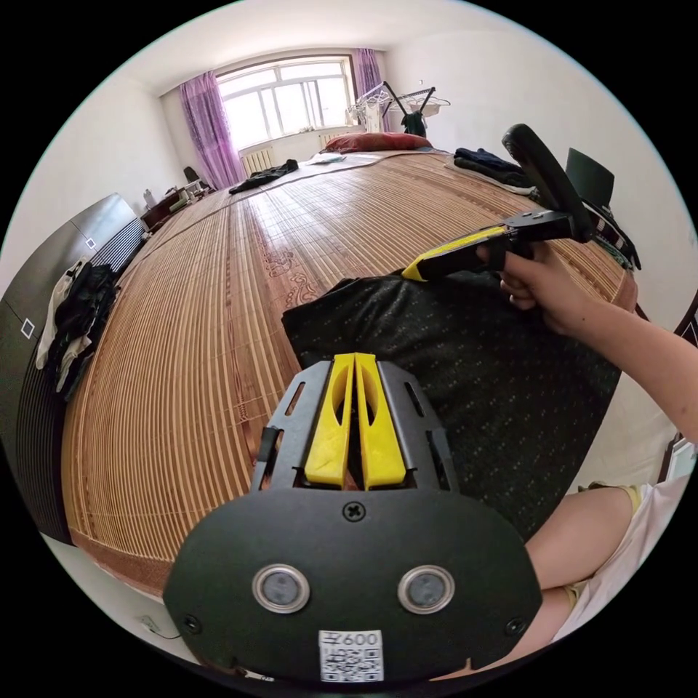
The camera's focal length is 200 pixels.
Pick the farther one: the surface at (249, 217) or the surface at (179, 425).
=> the surface at (249, 217)
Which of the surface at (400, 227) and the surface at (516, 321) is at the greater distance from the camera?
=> the surface at (400, 227)
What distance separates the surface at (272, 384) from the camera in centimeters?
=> ~23.0 cm
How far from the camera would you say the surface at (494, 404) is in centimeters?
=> ~17.1 cm
